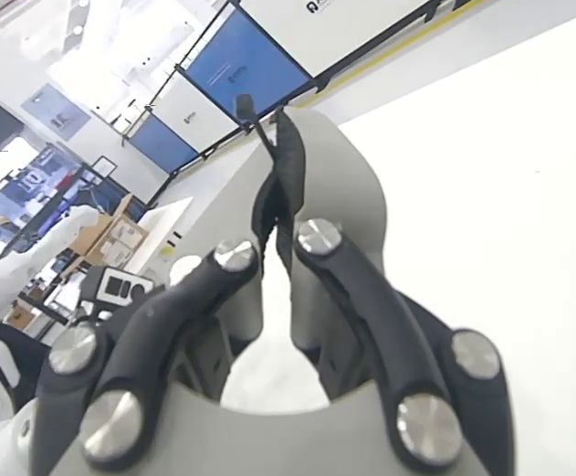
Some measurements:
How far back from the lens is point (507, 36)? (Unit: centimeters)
162 centimeters
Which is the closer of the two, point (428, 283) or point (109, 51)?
point (428, 283)
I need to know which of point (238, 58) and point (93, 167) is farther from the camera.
point (93, 167)
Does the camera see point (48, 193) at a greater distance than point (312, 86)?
yep
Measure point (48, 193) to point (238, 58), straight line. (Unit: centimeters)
297 centimeters
